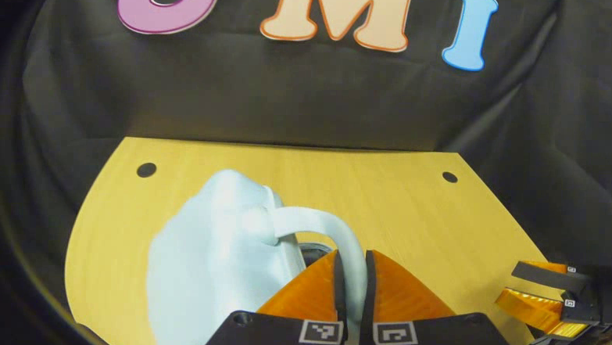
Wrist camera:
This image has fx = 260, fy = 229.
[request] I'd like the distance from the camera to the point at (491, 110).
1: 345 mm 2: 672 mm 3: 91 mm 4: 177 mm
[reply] 2: 672 mm
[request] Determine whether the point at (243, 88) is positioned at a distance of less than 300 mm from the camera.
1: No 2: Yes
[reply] 1: No
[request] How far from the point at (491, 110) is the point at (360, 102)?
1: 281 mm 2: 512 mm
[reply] 2: 512 mm
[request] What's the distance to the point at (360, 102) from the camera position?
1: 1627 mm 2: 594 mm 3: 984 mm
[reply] 2: 594 mm
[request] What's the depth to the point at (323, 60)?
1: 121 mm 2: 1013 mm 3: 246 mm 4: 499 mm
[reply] 4: 499 mm
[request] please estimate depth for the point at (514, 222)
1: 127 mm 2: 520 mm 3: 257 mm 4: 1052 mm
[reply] 2: 520 mm
